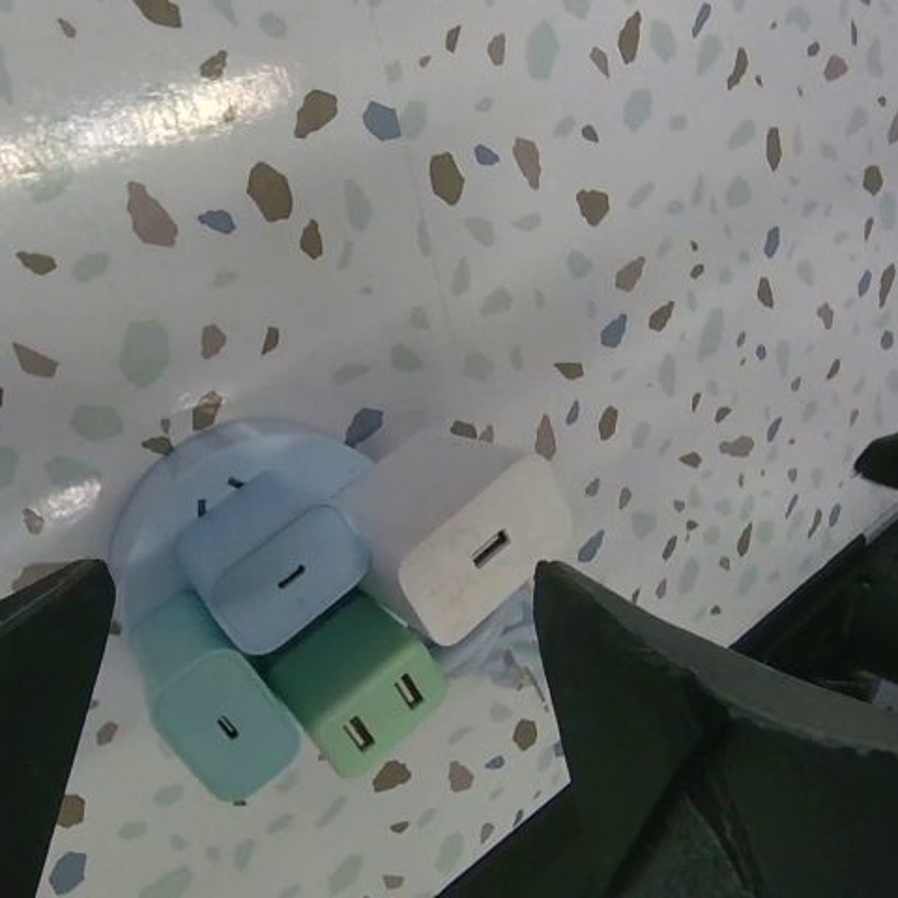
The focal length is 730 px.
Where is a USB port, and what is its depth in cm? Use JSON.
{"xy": [408, 691], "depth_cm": 20.5}
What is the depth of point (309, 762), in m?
0.292
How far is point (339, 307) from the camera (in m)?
0.257
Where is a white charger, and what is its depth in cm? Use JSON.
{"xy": [457, 515], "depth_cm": 19.0}
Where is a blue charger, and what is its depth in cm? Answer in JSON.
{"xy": [212, 709], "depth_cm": 18.3}
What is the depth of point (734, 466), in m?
0.397
